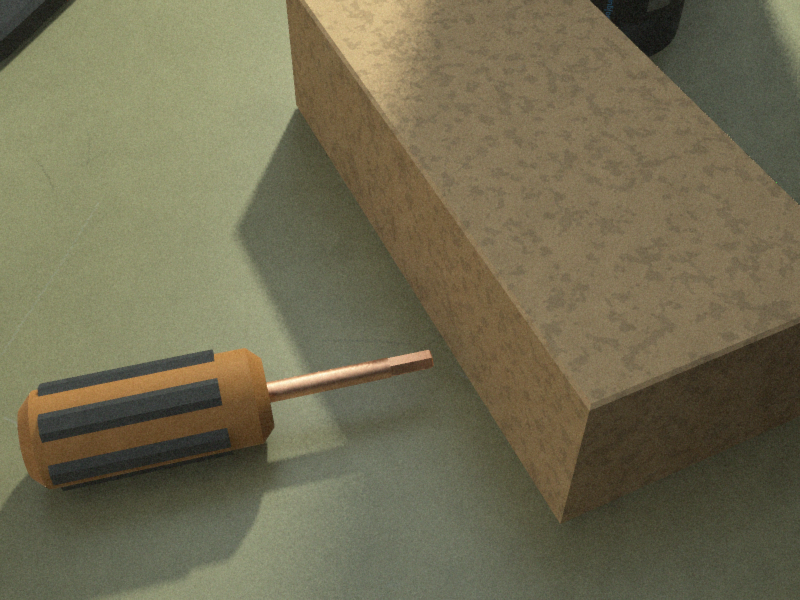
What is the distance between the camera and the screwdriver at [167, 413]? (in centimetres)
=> 21.3 cm.
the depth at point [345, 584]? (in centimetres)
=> 21.1 cm.
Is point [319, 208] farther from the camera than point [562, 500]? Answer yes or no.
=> Yes.
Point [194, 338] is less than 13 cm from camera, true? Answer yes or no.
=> No.
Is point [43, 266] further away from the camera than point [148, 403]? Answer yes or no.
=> Yes.
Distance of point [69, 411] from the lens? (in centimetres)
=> 21.1 cm.
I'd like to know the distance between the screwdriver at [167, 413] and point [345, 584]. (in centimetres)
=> 5.1 cm.
